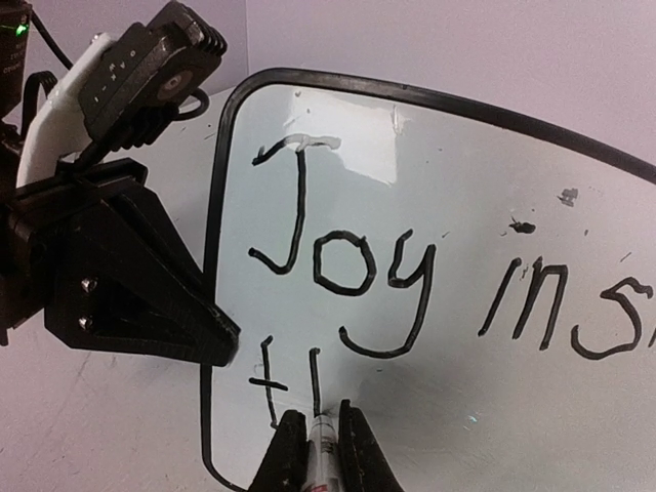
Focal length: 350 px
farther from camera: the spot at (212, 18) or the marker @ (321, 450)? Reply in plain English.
Given the spot at (212, 18) and the marker @ (321, 450), the farther one from the lens is the spot at (212, 18).
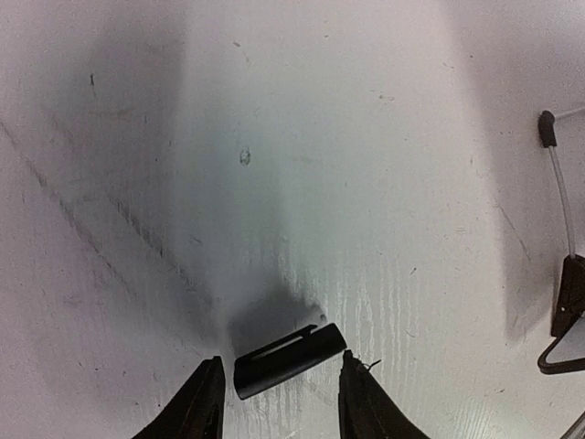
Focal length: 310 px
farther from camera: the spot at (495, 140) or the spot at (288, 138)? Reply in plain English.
Given the spot at (495, 140) and the spot at (288, 138), the farther one from the lens is the spot at (495, 140).
